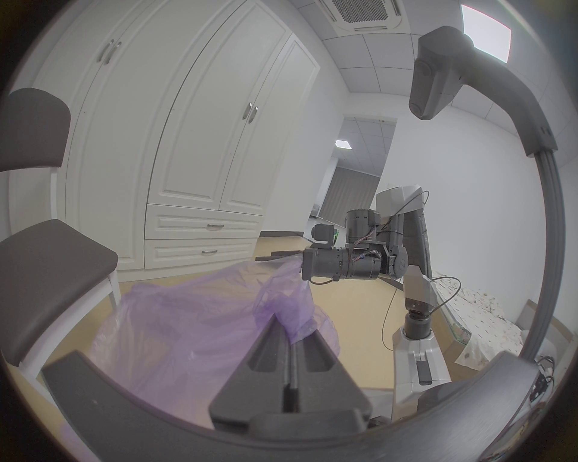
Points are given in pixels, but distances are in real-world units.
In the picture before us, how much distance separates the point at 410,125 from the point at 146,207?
3068 mm

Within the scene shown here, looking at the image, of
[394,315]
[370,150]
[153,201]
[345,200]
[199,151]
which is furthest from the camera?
[345,200]

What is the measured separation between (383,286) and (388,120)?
100.25 inches

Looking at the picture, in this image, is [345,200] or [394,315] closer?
[394,315]

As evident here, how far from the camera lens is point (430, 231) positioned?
1550 mm

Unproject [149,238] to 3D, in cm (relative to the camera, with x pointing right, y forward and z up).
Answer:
(-69.9, 62.0, -3.3)

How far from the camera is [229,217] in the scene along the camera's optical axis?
0.958 m

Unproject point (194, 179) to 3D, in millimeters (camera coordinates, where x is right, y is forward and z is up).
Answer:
(-479, 705, 266)

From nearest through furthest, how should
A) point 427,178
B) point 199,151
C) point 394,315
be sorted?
point 199,151 → point 394,315 → point 427,178

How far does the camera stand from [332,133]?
2.305 metres

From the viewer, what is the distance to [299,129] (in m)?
1.748

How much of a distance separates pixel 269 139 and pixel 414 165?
6.697 feet

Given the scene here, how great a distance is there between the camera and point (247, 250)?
121.2 centimetres

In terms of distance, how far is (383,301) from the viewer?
136.6 cm

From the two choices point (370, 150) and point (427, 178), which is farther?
point (370, 150)

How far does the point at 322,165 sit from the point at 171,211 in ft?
7.783

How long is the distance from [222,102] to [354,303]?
1676 millimetres

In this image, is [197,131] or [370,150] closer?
[197,131]

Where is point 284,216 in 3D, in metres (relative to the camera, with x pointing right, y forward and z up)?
(-0.056, 2.296, 0.228)

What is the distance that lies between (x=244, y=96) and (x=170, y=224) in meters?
0.795

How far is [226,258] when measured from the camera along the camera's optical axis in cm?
108.4

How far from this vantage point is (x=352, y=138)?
3.920m

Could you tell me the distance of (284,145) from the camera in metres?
1.047
